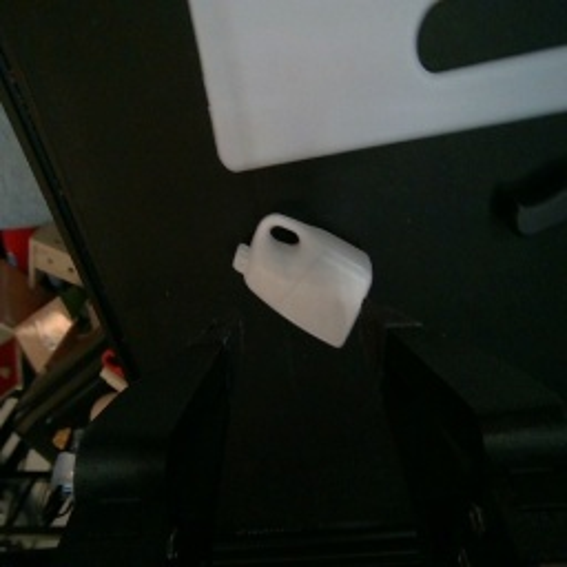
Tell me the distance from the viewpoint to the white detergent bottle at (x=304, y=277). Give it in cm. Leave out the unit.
18.2
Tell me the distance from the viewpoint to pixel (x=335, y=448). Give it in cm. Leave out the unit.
26.7
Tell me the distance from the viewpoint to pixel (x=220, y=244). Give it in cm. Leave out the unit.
20.7
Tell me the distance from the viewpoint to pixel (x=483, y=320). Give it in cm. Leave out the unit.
21.5
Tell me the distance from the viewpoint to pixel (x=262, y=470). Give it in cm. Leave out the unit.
28.2
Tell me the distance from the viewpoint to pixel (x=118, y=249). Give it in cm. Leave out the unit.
21.3
